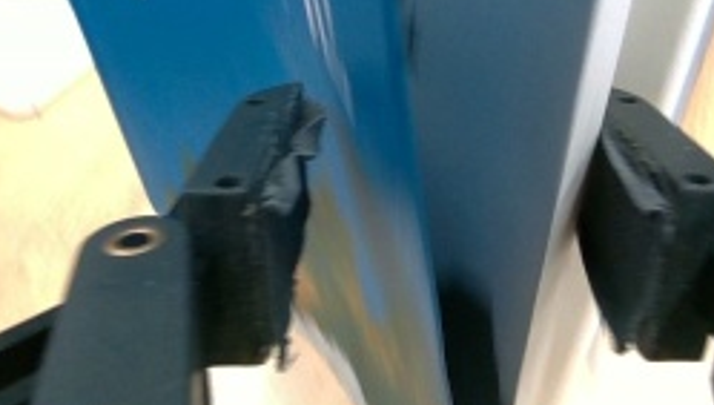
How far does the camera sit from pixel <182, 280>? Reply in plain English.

Depth: 6.8 cm.

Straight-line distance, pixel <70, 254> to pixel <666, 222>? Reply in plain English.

About 23.4 cm, straight-line.

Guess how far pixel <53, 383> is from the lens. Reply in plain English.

Maybe 5.7 cm.

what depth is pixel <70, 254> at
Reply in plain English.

Depth: 25.2 cm.

